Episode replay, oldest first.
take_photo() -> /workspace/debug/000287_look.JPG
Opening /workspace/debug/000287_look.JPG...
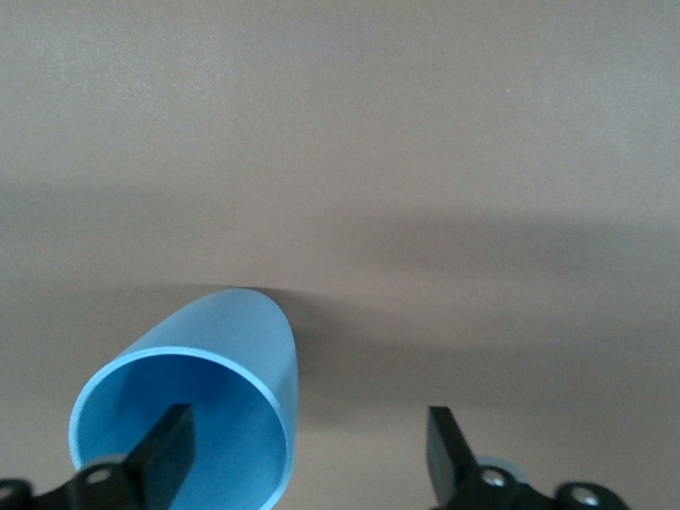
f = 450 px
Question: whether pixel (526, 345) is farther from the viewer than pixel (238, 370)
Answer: yes

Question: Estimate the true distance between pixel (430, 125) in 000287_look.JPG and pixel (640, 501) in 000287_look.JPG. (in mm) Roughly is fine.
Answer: approx. 273 millimetres

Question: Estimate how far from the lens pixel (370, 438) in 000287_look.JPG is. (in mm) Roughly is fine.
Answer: approx. 274 millimetres

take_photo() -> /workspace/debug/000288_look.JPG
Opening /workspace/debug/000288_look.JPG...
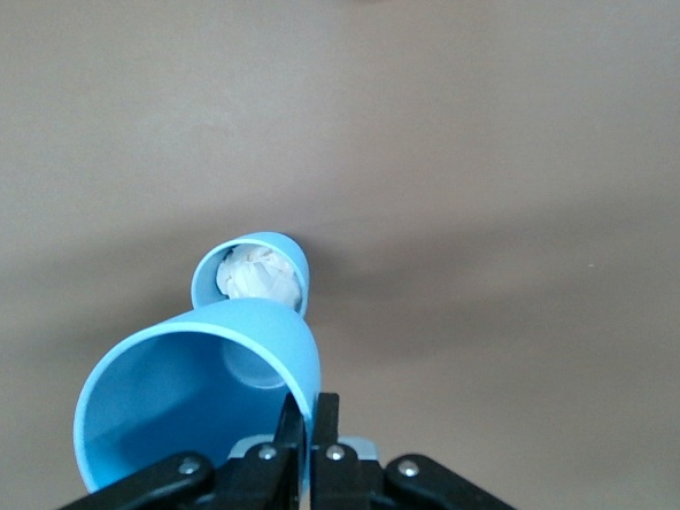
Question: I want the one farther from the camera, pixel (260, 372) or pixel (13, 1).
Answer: pixel (13, 1)

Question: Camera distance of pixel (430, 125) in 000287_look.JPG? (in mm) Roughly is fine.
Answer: approx. 228 millimetres

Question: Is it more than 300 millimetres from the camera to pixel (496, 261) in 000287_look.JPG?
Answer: no

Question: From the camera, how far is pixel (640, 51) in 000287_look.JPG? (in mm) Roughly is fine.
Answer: approx. 216 millimetres

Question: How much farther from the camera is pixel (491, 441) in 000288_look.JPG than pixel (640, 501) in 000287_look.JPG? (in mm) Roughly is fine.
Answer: 158 millimetres

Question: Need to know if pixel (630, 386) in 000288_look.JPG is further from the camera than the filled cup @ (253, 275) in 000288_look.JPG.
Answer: yes

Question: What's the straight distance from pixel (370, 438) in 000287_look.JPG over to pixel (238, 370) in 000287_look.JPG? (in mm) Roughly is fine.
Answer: approx. 153 millimetres

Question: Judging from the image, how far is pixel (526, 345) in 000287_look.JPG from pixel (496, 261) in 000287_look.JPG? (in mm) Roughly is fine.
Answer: approx. 55 millimetres

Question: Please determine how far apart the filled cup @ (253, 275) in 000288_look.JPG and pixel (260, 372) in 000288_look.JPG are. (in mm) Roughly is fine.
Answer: approx. 109 millimetres

